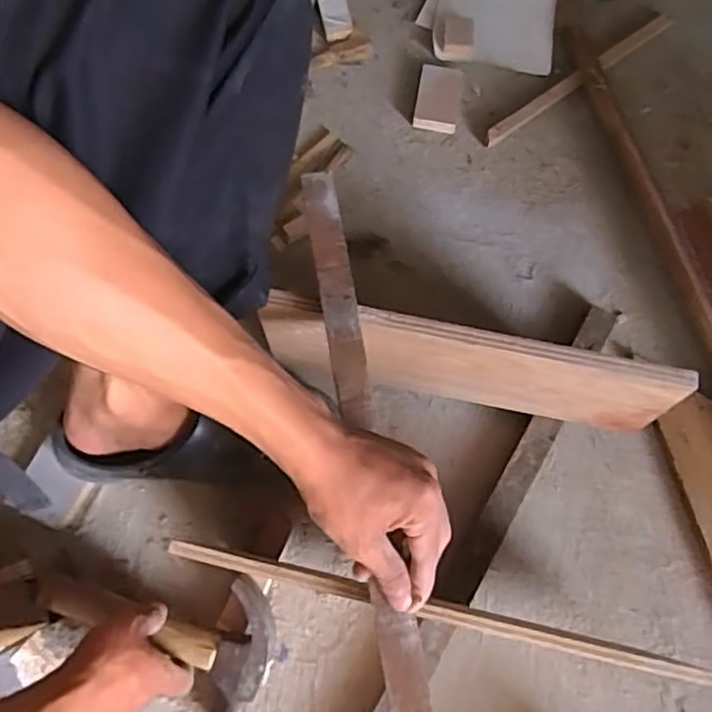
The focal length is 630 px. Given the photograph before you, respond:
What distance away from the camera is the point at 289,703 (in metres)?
0.611

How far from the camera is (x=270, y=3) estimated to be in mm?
308

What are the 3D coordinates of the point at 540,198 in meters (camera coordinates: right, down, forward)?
(0.237, -0.203, 0.776)

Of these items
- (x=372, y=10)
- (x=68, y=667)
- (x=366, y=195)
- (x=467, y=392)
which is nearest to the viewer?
(x=68, y=667)

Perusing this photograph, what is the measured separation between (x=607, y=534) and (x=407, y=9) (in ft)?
2.427

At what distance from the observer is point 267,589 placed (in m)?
0.626

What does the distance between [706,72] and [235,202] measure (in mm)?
768

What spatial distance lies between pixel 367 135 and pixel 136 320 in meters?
0.566

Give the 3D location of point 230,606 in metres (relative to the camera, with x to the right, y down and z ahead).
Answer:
(-0.112, 0.223, 0.608)

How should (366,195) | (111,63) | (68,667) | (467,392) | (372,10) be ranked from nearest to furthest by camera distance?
1. (111,63)
2. (68,667)
3. (467,392)
4. (366,195)
5. (372,10)

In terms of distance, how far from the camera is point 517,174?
788mm

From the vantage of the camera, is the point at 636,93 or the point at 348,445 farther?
the point at 636,93

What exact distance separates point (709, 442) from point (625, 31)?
604 millimetres

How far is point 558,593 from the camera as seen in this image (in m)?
0.638

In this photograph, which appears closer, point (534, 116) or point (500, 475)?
point (500, 475)

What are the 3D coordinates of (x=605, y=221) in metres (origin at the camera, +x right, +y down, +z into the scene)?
(0.312, -0.169, 0.757)

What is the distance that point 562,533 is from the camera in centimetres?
65.2

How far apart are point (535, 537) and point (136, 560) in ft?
1.286

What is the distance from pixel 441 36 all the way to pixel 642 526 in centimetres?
68.3

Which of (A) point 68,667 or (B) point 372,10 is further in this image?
(B) point 372,10

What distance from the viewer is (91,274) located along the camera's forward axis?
295 millimetres

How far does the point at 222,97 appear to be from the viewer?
334 mm

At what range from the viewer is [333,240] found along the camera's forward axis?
1.794 feet
